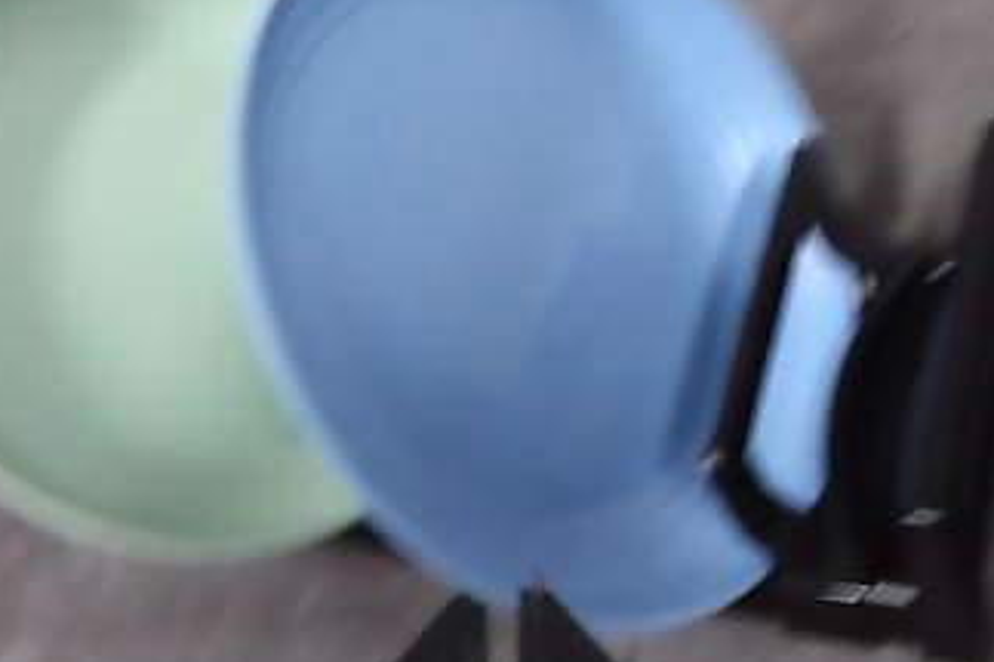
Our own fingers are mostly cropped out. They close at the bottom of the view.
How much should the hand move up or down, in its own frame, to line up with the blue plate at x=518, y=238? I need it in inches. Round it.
down 2
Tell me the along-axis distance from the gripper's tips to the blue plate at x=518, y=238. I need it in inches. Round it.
10
